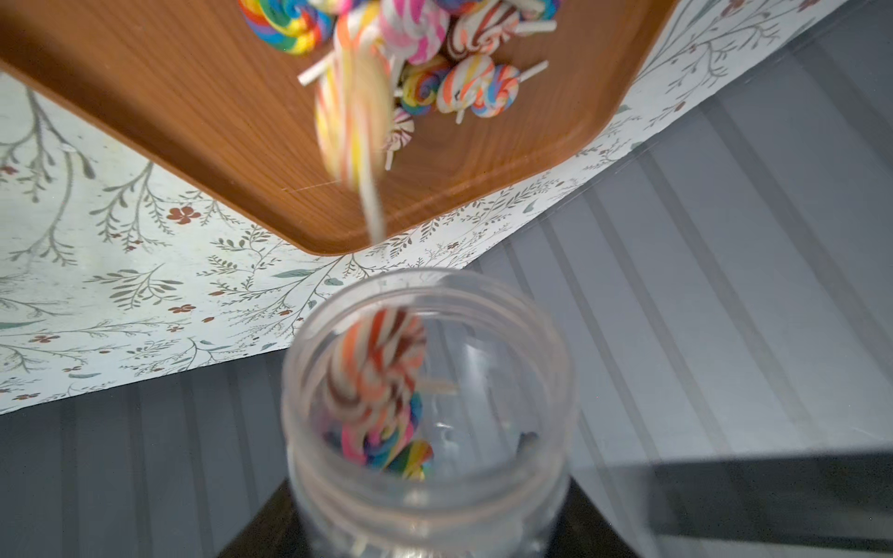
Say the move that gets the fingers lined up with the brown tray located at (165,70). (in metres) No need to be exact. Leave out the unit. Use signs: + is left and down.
[+0.09, -0.10]

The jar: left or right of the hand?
left

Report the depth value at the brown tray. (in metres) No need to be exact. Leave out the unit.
0.10

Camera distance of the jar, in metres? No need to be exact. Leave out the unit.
0.05

